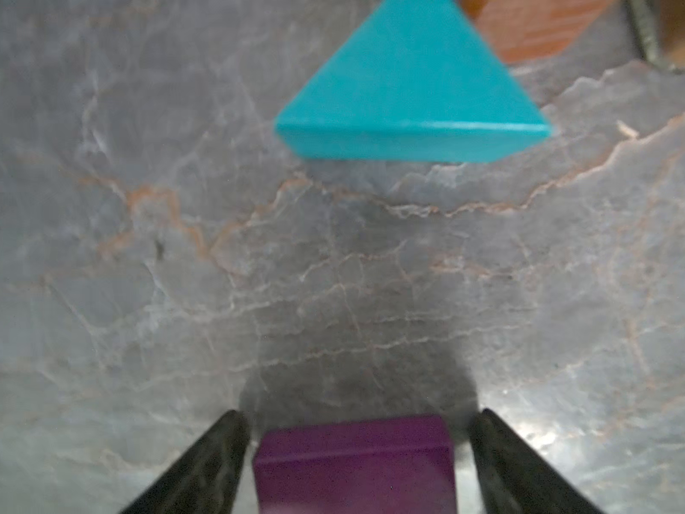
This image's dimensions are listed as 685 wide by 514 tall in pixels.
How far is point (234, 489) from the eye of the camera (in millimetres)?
88

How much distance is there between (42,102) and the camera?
92mm

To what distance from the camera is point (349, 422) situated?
0.095m

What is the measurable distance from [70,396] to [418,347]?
0.117 meters

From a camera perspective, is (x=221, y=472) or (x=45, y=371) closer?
(x=221, y=472)

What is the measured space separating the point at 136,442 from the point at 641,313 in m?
0.172

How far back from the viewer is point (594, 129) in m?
0.084

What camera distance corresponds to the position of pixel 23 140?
0.094 m

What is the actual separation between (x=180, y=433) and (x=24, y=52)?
0.120 m

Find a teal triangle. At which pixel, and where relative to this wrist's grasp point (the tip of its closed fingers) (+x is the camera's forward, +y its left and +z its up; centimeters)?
(410, 88), offset (-3.7, -0.9, 8.3)

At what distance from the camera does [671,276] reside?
8.6 cm

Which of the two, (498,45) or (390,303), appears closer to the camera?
(498,45)

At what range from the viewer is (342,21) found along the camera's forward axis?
8.5 centimetres

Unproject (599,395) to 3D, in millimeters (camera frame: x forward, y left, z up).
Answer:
(91, -85, -43)

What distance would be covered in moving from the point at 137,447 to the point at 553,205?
0.512ft

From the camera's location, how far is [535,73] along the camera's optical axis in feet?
0.273

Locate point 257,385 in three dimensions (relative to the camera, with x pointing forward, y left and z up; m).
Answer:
(0.097, 0.028, -0.040)

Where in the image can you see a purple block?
[352,462]
